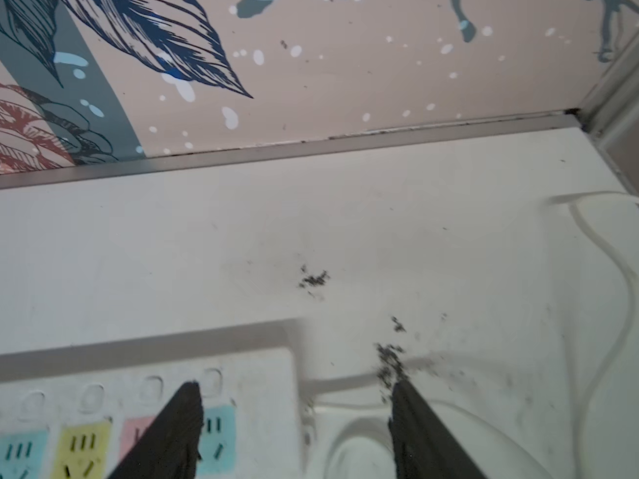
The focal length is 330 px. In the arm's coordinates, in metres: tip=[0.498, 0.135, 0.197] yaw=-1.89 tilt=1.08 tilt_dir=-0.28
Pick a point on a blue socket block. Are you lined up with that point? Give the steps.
Blue socket block: at (217, 436)
Spot straight below the gripper: (309, 431)
Gap right in the picture ≈ -0.064 m
Gap up in the picture ≈ -0.003 m
Picture right, in the arm's axes = (cos(yaw), sin(yaw)) = (cos(-1.89), sin(-1.89)) = (-0.314, -0.949)
Picture up, in the arm's axes = (-sin(yaw), cos(yaw)) = (0.949, -0.314)
Move = gap right · picture right + gap up · picture up = -0.064 · (-0.314, -0.949) + (-0.003) · (0.949, -0.314) = (0.017, 0.062) m
New position = tip + move = (0.498, 0.135) + (0.017, 0.062) = (0.515, 0.197) m
Distance to move = √(0.017² + 0.062²) = 0.064 m
Lined up (within 0.02 m)? 0.064 ≥ 0.02, so no
